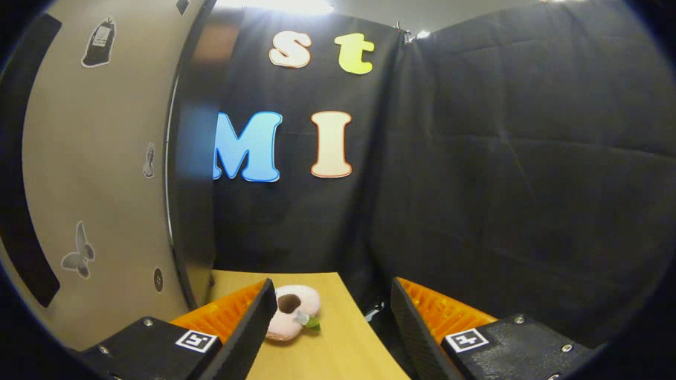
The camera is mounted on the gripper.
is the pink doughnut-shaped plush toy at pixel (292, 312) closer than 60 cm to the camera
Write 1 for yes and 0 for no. 1
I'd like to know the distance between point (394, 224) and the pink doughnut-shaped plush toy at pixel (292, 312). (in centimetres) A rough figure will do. 58 cm
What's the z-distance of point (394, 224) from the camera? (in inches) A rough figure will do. 36 in
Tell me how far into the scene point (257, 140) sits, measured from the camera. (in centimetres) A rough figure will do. 88 cm
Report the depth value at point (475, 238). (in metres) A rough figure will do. 0.64 m
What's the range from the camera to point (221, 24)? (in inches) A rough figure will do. 13 in
